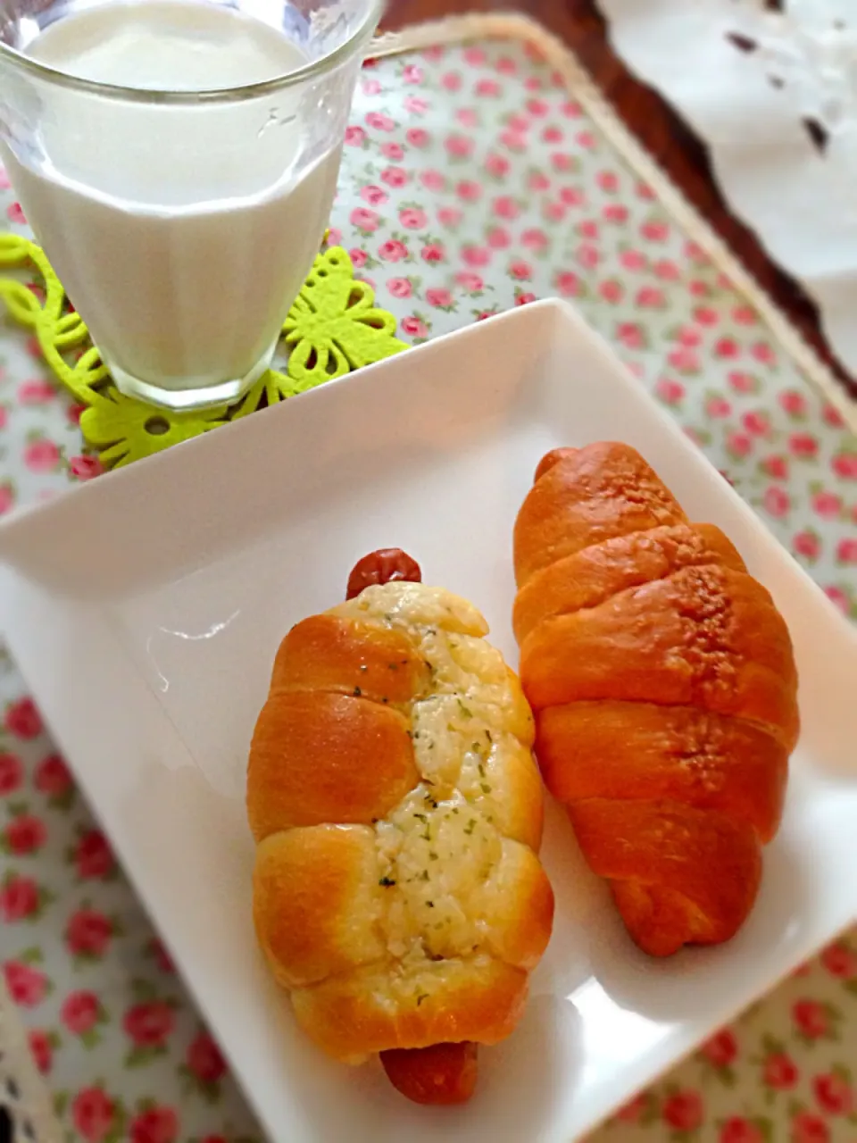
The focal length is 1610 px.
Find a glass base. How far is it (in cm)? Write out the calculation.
Pixel: (188, 395)
Edge pixels: (120, 390), (255, 383)
Apparent size = sqrt((255 - 120)^2 + (390 - 383)^2) = 135 px
True size ≈ 3.9 cm
Distance = focal length * true size / apparent size = 1610 * 3.9 / 135 = 46.5 cm
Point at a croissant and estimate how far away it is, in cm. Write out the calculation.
Pixel: (398, 830)
Edge pixels: (379, 555), (416, 1100)
Apparent size = sqrt((416 - 379)^2 + (1100 - 555)^2) = 546 px
True size ≈ 12.3 cm
Distance = focal length * true size / apparent size = 1610 * 12.3 / 546 = 36.3 cm
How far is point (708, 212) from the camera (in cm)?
57.2
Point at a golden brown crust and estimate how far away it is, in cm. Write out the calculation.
Pixel: (652, 693)
Edge pixels: (593, 446), (713, 939)
Apparent size = sqrt((713 - 593)^2 + (939 - 446)^2) = 507 px
True size ≈ 12.3 cm
Distance = focal length * true size / apparent size = 1610 * 12.3 / 507 = 39.1 cm
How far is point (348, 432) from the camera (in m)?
0.45
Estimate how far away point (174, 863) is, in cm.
36.7
